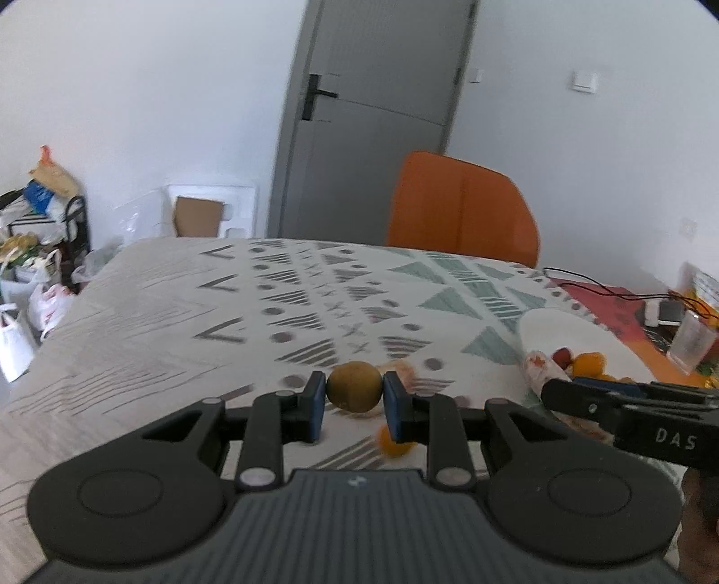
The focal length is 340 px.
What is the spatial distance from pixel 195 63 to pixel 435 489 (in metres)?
1.695

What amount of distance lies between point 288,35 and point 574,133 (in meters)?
1.279

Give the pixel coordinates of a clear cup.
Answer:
(689, 342)

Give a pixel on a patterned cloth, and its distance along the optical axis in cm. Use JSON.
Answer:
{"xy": [179, 315], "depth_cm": 27.1}

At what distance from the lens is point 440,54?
53.65 inches

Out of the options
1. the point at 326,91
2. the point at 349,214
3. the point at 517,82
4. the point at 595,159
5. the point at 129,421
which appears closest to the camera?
the point at 129,421

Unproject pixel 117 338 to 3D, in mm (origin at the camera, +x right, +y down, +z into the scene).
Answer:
(-198, 31, 223)

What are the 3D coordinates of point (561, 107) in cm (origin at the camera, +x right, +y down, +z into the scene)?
(76.2, -72.1, 91.7)

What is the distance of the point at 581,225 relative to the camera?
0.920 meters

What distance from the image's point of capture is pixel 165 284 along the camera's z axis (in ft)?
1.013

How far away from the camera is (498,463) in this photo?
0.241 ft

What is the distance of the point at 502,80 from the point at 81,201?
2091 mm

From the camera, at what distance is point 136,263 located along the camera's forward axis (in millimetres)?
334

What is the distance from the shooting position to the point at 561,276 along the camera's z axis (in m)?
0.676

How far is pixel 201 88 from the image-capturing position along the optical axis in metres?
1.175

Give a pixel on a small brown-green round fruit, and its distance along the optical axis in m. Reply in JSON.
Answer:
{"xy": [354, 386], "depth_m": 0.141}

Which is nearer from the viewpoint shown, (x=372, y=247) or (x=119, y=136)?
(x=372, y=247)

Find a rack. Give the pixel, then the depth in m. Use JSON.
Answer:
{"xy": [78, 217], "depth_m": 1.171}

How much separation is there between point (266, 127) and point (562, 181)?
1280 millimetres

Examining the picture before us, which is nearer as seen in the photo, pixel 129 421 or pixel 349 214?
pixel 129 421

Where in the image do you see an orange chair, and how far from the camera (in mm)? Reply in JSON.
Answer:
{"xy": [462, 215], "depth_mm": 827}

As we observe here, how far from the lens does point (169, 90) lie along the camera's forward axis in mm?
1124

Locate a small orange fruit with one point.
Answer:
(394, 448)
